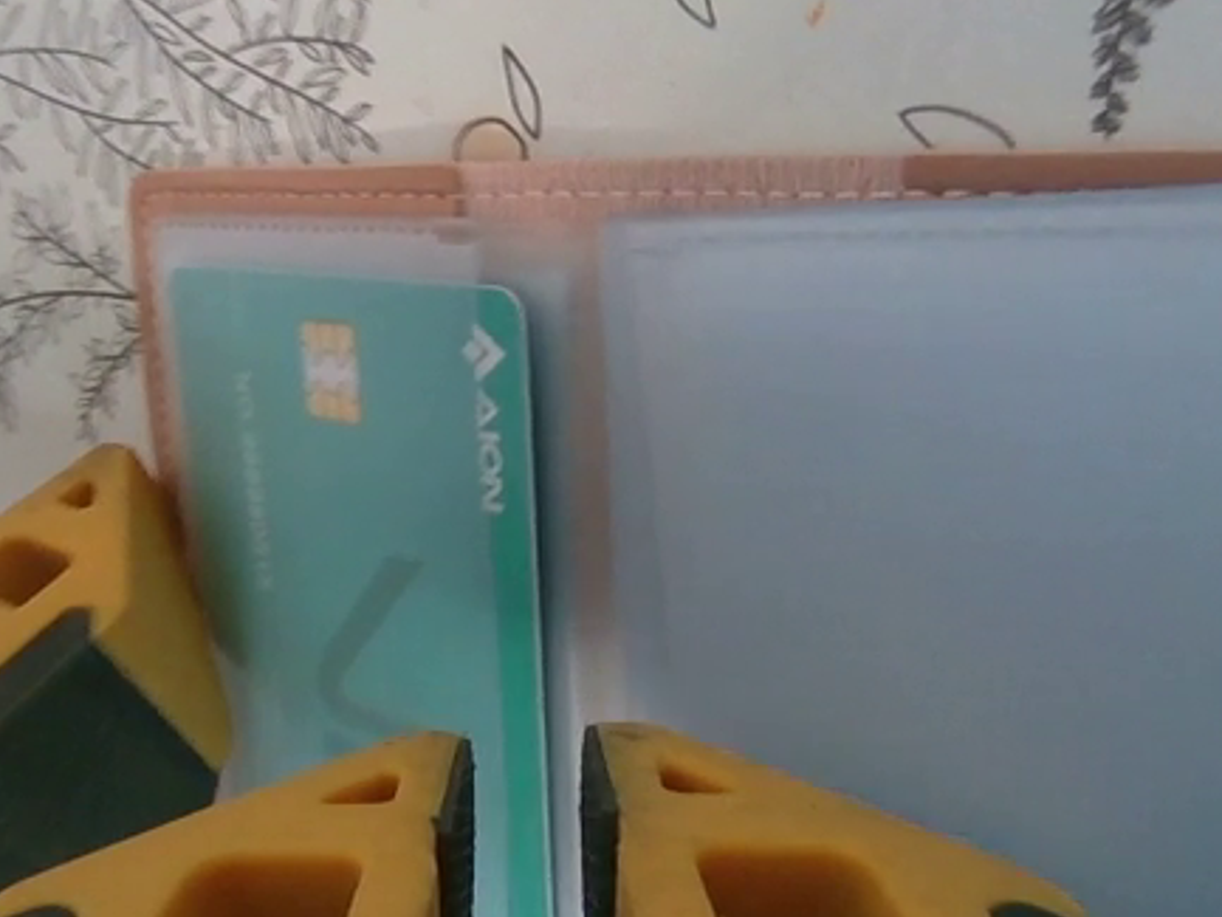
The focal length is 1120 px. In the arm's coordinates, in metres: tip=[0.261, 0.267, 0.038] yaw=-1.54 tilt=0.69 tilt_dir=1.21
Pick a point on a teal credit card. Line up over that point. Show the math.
Teal credit card: at (365, 523)
Going straight down, the gripper lands at: (658, 687)
Error right in the picture ≈ -0.039 m
Error up in the picture ≈ 0.009 m
Picture right, in the arm's axes = (cos(yaw), sin(yaw)) = (cos(-1.54), sin(-1.54)) = (0.031, -1.000)
Picture up, in the arm's axes = (-sin(yaw), cos(yaw)) = (1.000, 0.031)
Move = error right · picture right + error up · picture up = -0.039 · (0.031, -1.000) + 0.009 · (1.000, 0.031) = (0.008, 0.039) m
Target = tip + move = (0.261, 0.267) + (0.008, 0.039) = (0.269, 0.306) m
Length of the move = √(0.008² + 0.039²) = 0.040 m
Lined up before the move (within 0.02 m)? 0.040 ≥ 0.02, so no
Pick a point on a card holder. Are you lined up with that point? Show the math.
Card holder: at (972, 636)
Going straight down, the gripper lands at: (658, 687)
Error right in the picture ≈ 0.028 m
Error up in the picture ≈ 0.012 m
Picture right, in the arm's axes = (cos(yaw), sin(yaw)) = (cos(-1.54), sin(-1.54)) = (0.031, -1.000)
Picture up, in the arm's axes = (-sin(yaw), cos(yaw)) = (1.000, 0.031)
Move = error right · picture right + error up · picture up = 0.028 · (0.031, -1.000) + 0.012 · (1.000, 0.031) = (0.013, -0.028) m
Target = tip + move = (0.261, 0.267) + (0.013, -0.028) = (0.274, 0.239) m
Length of the move = √(0.013² + (-0.028)²) = 0.031 m
Lined up (within 0.02 m)? 0.031 ≥ 0.02, so no
